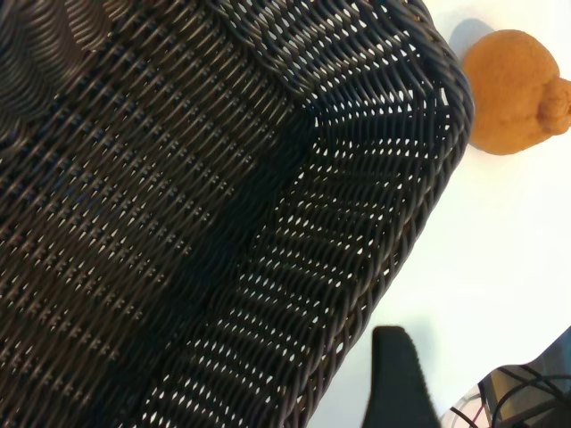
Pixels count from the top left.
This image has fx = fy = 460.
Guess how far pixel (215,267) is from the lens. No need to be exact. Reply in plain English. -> The range from the camera to pixel (215,267) is 246mm.
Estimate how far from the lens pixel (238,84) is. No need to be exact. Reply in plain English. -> From the lens, pixel (238,84) is about 244mm away.
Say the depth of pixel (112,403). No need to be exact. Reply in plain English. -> The distance between the camera and pixel (112,403) comes out to 226mm.
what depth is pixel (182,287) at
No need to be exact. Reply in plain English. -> In this image, the depth of pixel (182,287) is roughly 240mm.
